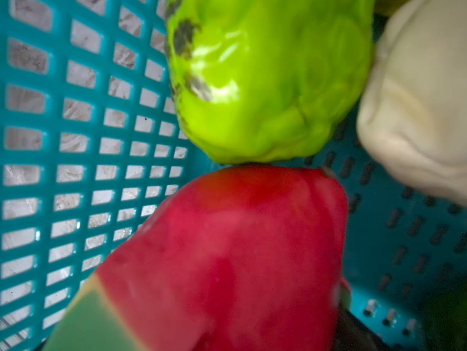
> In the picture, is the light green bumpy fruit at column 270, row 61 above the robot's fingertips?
Yes.
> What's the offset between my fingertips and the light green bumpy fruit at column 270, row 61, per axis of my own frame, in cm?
1.6cm right, then 9.0cm up, then 0.1cm forward.
